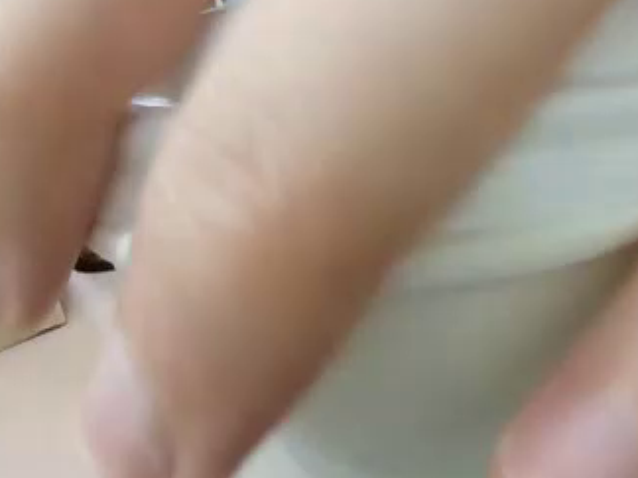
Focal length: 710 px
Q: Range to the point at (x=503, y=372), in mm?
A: Approximately 69 mm.
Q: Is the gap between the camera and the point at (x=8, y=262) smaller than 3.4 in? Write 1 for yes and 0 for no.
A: 1
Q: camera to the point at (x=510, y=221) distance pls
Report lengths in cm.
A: Approximately 5.9 cm.
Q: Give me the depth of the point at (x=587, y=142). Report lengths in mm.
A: Approximately 56 mm.
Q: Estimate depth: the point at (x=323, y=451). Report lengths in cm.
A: Approximately 7.8 cm.
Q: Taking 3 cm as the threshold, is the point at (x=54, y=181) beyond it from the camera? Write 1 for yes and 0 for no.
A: 1
